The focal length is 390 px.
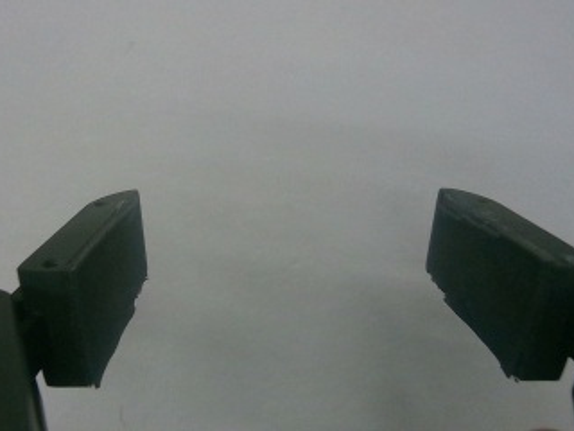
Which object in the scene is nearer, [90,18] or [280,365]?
[280,365]

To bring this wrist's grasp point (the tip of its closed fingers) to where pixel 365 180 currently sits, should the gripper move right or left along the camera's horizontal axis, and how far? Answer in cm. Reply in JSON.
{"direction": "right", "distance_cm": 2.8}

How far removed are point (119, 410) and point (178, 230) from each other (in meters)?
0.06

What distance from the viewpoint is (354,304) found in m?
0.12

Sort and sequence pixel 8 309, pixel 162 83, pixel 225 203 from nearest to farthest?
pixel 8 309 → pixel 225 203 → pixel 162 83

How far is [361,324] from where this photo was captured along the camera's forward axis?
12.3 centimetres

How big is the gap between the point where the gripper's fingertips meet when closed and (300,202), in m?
0.03

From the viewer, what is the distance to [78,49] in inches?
6.92

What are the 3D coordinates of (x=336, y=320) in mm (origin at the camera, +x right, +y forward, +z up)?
(15, 123, -33)

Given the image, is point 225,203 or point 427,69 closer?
point 225,203

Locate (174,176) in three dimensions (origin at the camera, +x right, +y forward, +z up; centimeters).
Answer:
(-4.3, 14.6, 1.5)

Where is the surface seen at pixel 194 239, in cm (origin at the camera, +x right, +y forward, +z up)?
(-3.2, 13.5, -0.8)

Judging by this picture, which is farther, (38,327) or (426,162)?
(426,162)

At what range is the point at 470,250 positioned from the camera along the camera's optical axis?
86 mm

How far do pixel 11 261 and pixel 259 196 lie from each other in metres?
0.09

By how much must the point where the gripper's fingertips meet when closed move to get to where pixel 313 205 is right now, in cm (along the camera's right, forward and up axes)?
(0.8, 2.9, 1.0)

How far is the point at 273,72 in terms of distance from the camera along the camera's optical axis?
170 millimetres

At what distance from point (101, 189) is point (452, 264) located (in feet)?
0.40

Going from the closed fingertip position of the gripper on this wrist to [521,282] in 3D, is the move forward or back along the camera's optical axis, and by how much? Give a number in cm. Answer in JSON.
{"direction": "back", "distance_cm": 4.0}

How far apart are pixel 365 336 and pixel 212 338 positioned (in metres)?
0.05

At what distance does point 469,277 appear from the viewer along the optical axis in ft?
0.28

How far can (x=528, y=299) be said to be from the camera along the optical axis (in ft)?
0.24

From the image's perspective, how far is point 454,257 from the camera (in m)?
0.09

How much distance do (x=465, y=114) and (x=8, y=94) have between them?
19.6 cm

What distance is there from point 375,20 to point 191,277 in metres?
0.14

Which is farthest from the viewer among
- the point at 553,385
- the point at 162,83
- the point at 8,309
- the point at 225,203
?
the point at 162,83

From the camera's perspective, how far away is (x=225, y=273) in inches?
5.10
